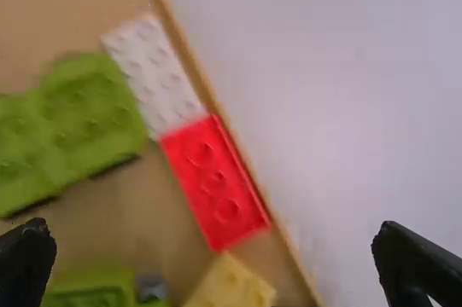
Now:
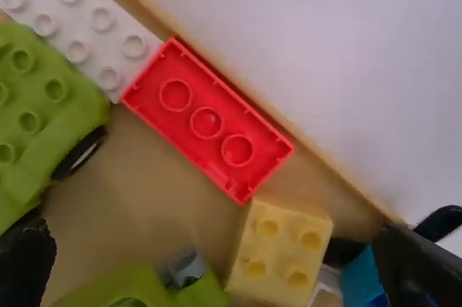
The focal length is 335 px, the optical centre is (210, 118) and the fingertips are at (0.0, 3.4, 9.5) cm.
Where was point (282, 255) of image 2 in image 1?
[231, 304]
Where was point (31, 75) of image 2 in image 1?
[106, 97]
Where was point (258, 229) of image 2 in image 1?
[220, 277]
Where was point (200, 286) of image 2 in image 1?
out of view
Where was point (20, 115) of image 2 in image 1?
[85, 120]
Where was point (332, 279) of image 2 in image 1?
out of view
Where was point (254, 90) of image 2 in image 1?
[256, 173]
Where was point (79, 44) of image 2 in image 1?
[148, 90]
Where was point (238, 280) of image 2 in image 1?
out of view
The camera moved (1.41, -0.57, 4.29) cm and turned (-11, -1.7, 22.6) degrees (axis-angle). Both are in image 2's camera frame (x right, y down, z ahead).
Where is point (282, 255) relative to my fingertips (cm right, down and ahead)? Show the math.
Match in image 1: (231, 304)
Lens distortion: small
With the camera's turn undone = (231, 304) rotated by (11, 1.7, -22.6) degrees = (292, 207)
Parallax in y = 207 − 255 = -48 px
Pixels from centre = 207 − 118 = 89 px
Depth = (focal length × move down − pixels from centre × move ahead) ÷ parallax = (335 × (-0.57) − 89 × 4.29) ÷ (-48) = (-190.95 − 381.81) ÷ (-48) = -572.76 ÷ (-48) = 11.9 cm
Right of the camera = (x − centre x) × depth ÷ focal length = (282 − 210) × 11.9 ÷ 335 = 2.6 cm
Down from the camera = (y − centre y) × depth ÷ focal length = (255 − 118) × 11.9 ÷ 335 = 4.9 cm
Offset = (right, down, depth) − fingertips = (2.6, 4.9, 11.9) − (0.0, 3.4, 9.5) = (2.6, 1.5, 2.4) cm
Between the fingers? no
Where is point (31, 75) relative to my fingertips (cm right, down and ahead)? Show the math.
Match in image 1: (106, 97)
Lens distortion: small
With the camera's turn undone = (106, 97) rotated by (11, 1.7, -22.6) degrees = (102, 74)
Parallax in x = 102 − 31 = 71 px
Pixels from centre = 102 − 210 = -108 px
Depth = (focal length × move right − pixels from centre × move ahead) ÷ parallax = (335 × 1.41 − (-108) × 4.29) ÷ 71 = (472.35 − (-463.32)) ÷ 71 = 935.67 ÷ 71 = 13.2 cm
Right of the camera = (x − centre x) × depth ÷ focal length = (31 − 210) × 13.2 ÷ 335 = -7.1 cm
Down from the camera = (y − centre y) × depth ÷ focal length = (75 − 118) × 13.2 ÷ 335 = -1.7 cm
Offset = (right, down, depth) − fingertips = (-7.1, -1.7, 13.2) − (0.0, 3.4, 9.5) = (-7.1, -5.1, 3.7) cm
Between the fingers? no
